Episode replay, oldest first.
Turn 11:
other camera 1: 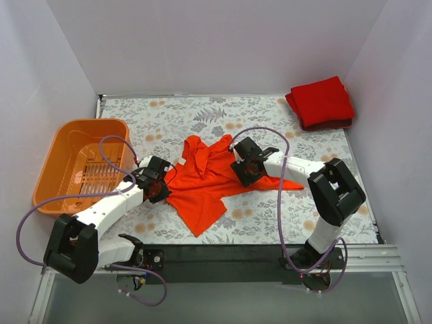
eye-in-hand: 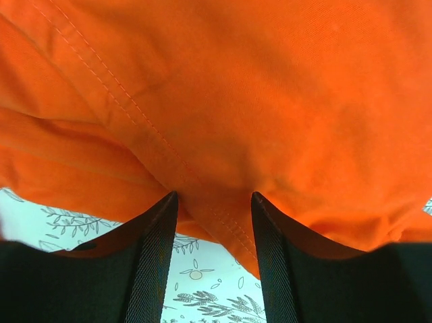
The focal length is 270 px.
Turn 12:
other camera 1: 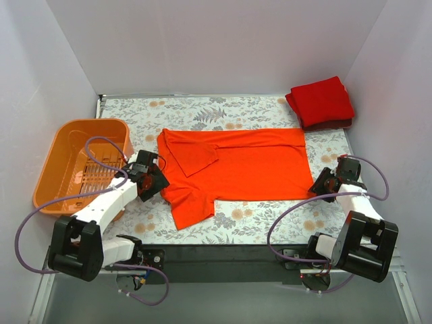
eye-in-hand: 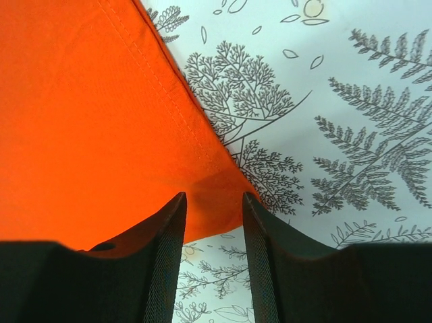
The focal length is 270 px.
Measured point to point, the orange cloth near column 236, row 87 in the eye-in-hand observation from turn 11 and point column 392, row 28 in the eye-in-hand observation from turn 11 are 7 cm apart.
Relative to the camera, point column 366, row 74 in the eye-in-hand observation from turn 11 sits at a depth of 13 cm.
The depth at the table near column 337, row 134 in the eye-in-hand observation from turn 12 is 13 cm.
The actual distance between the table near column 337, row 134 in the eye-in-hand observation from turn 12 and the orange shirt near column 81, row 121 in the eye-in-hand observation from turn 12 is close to 15 cm.
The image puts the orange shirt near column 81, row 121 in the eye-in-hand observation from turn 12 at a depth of 17 cm.
